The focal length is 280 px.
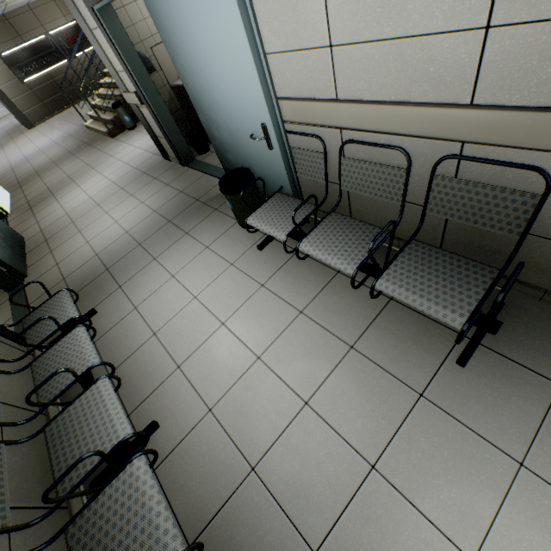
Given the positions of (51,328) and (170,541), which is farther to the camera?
(51,328)

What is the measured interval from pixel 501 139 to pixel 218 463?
7.85ft

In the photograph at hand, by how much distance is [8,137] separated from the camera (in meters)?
12.9

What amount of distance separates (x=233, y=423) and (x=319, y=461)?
62 cm

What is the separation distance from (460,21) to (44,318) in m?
3.11

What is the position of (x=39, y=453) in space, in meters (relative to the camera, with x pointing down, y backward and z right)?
(1.23, -1.91, -1.64)

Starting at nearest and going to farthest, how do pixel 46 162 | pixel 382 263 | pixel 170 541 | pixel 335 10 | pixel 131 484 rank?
1. pixel 170 541
2. pixel 131 484
3. pixel 335 10
4. pixel 382 263
5. pixel 46 162

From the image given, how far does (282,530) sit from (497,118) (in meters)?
2.32

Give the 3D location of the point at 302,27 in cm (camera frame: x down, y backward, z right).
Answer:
(-151, -168, 17)

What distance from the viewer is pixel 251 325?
2.34 m

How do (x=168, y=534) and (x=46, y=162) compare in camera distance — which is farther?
(x=46, y=162)

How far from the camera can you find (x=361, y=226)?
204cm

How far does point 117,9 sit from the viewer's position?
3873 millimetres

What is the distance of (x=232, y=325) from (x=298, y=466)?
3.80 ft

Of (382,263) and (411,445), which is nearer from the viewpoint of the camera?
(411,445)

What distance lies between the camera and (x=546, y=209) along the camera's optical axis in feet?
4.70

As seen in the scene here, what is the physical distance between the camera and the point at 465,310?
4.74 ft

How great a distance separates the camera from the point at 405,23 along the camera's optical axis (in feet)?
4.31

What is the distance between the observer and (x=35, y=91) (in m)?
12.0

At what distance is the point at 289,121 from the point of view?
2227 millimetres

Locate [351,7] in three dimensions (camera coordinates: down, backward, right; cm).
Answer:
(-138, -142, 39)

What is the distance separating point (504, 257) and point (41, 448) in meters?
3.42

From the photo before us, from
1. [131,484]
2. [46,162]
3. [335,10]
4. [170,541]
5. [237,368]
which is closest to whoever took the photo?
[170,541]
